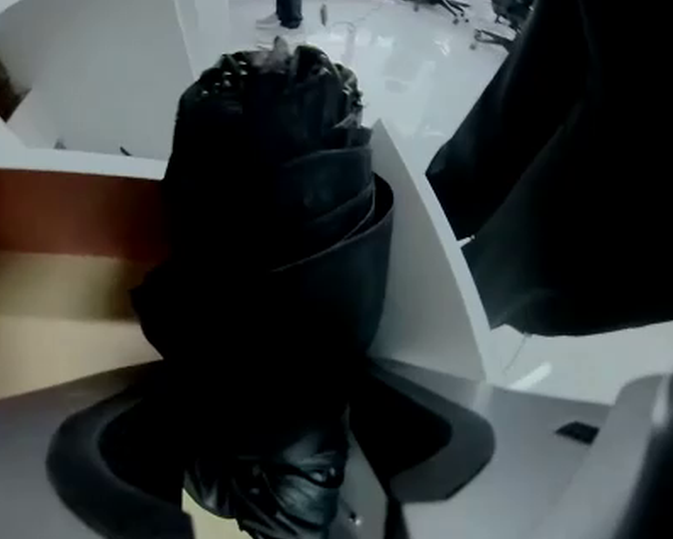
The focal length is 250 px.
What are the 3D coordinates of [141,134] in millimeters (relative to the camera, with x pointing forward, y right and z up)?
(496, -511, 361)

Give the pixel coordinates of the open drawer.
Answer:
[22, 321]

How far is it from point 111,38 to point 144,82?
0.429 feet

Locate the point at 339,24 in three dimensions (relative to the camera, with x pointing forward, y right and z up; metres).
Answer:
(1.421, 0.123, 1.789)

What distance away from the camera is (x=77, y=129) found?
381mm

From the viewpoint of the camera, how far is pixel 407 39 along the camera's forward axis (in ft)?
5.403

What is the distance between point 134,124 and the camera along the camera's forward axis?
1.514 ft

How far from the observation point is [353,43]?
1378 millimetres

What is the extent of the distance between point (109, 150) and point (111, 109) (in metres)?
0.135

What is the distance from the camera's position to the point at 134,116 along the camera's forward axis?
442mm

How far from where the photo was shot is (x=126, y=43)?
0.288 meters

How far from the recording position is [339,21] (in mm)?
1441

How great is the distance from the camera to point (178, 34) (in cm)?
33.2

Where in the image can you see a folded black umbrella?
[277, 234]
